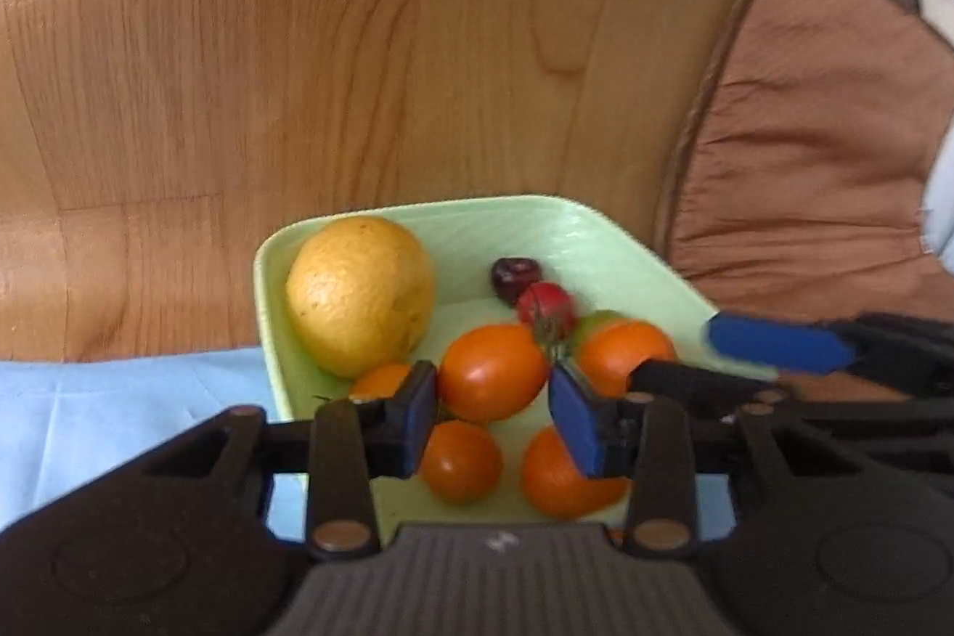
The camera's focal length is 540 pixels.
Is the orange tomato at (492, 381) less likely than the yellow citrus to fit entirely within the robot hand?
no
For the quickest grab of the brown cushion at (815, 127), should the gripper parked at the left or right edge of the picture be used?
right
